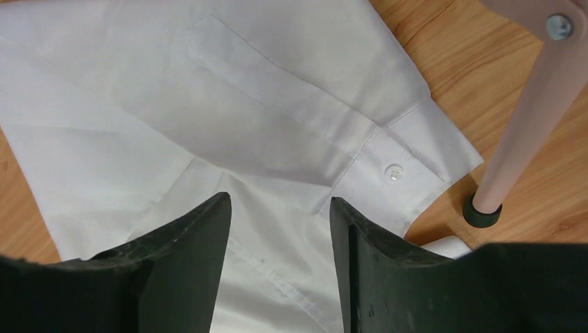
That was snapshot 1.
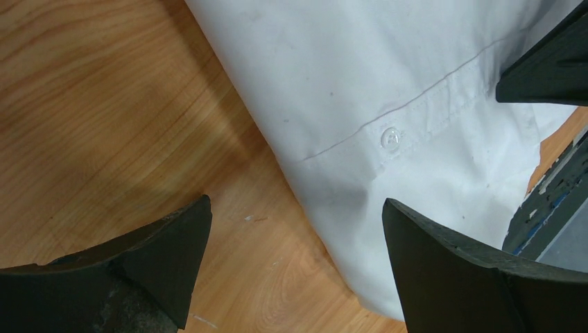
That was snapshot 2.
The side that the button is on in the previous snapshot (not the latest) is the right.
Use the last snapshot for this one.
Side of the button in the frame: right.
